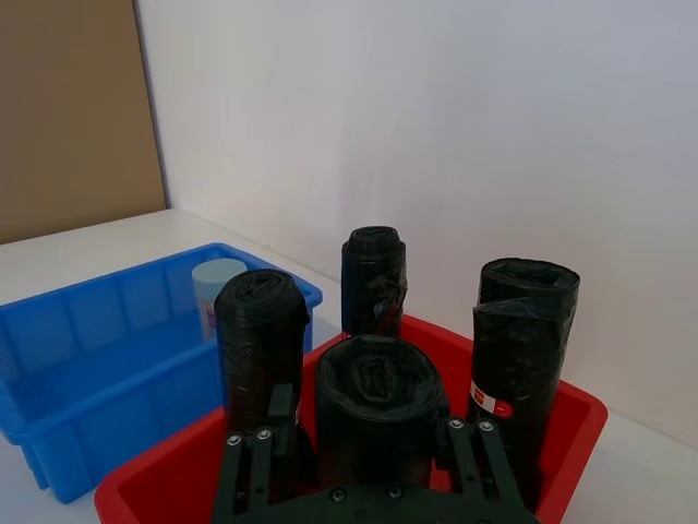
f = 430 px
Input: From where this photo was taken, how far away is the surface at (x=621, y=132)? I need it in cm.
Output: 29.6
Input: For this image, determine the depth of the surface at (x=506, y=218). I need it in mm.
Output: 374
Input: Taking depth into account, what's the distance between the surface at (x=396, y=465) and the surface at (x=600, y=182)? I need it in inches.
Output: 10.9
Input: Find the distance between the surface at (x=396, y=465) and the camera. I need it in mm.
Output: 136
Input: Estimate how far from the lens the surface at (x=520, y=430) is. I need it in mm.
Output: 231
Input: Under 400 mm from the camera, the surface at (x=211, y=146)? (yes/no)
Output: no
